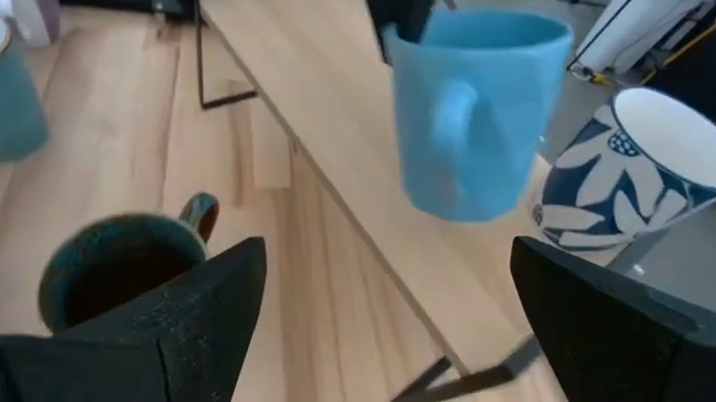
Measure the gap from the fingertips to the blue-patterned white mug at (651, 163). 7.5 in
